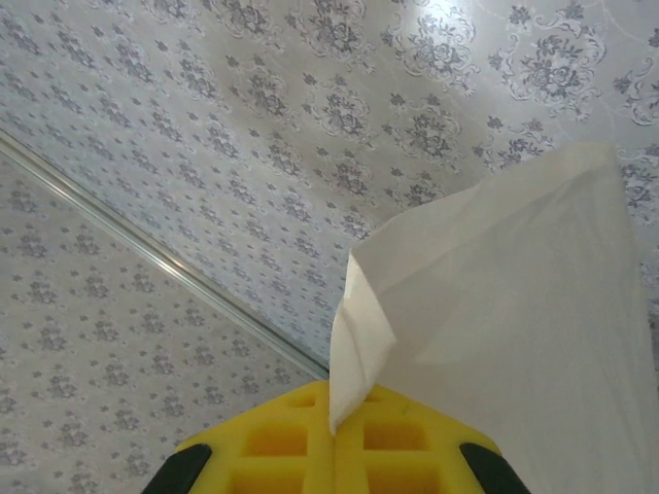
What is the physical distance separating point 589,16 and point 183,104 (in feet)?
1.354

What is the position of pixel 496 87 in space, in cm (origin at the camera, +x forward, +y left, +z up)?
(31.9, -13.2, 12.7)

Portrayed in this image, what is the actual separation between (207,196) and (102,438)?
50.1 cm

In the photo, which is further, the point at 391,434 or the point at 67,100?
the point at 67,100

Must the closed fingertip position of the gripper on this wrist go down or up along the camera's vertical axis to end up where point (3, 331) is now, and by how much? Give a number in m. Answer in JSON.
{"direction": "down", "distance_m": 0.110}

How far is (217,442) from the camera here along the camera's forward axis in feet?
0.211

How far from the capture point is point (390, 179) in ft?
1.455

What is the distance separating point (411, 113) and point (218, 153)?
276mm

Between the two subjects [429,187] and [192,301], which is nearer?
[429,187]

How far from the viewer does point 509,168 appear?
1.215ft

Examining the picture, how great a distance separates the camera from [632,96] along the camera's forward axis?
28.4 centimetres

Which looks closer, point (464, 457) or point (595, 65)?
point (464, 457)

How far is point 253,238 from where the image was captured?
0.671 meters

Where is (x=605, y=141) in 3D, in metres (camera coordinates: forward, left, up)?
(0.317, -0.219, 0.084)

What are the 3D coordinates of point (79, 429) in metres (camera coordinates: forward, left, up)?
(0.716, 0.452, -0.328)

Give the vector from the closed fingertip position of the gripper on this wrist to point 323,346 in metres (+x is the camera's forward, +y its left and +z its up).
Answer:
(0.843, 0.017, -0.195)

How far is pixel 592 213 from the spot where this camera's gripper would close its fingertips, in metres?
0.215

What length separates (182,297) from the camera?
877mm

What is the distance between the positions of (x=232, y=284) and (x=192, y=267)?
9.7 cm

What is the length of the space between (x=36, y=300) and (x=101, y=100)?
1.344 ft

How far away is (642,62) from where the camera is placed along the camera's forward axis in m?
0.267

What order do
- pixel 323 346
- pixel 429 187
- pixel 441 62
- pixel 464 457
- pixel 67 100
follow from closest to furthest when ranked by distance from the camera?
pixel 464 457 < pixel 441 62 < pixel 429 187 < pixel 67 100 < pixel 323 346

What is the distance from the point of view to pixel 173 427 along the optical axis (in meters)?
0.808

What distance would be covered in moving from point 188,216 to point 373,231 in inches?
13.93

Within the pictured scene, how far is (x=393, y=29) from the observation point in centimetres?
31.5

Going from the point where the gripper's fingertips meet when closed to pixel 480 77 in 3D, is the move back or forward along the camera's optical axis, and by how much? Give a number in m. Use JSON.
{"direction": "forward", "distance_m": 0.224}

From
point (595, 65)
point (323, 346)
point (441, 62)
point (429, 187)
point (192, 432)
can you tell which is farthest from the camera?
point (323, 346)
